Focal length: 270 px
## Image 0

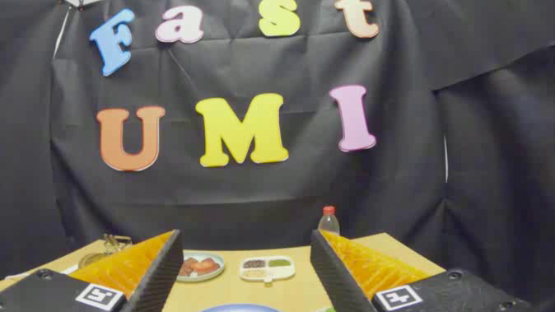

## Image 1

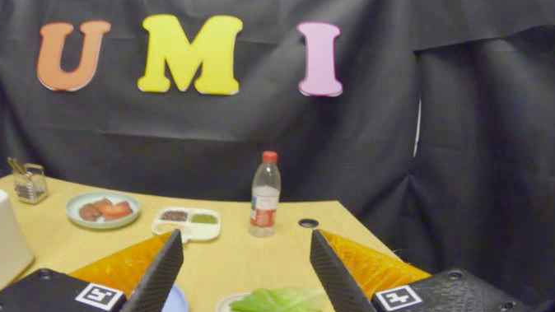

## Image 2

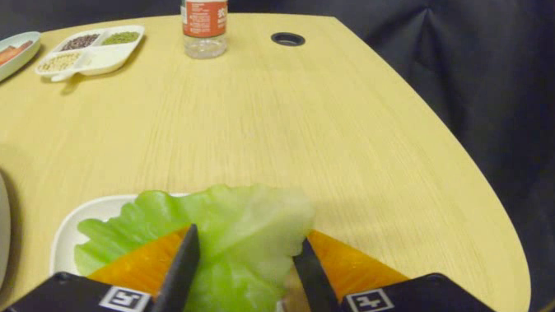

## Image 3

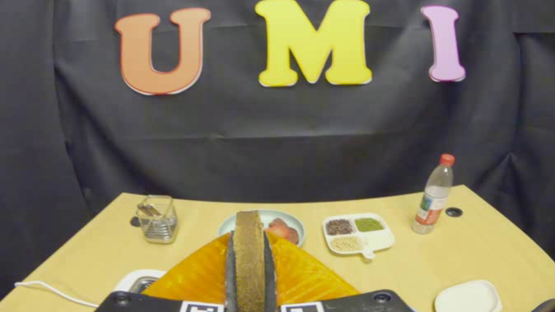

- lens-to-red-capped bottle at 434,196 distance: 21.3 inches
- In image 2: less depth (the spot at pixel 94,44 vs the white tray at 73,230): the white tray at 73,230
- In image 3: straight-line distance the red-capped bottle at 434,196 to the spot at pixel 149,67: 35.1 inches
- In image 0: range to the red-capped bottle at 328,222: 28.4 inches
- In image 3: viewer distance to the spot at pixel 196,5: 26.0 inches
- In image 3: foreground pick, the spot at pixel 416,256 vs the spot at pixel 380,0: the spot at pixel 416,256
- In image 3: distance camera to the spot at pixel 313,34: 28.3 inches
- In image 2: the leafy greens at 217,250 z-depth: 5.2 inches
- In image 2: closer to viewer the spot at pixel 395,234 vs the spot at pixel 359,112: the spot at pixel 395,234
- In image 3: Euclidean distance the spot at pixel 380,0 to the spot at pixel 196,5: 23.8 inches
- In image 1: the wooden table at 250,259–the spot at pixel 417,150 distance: 30.8 inches
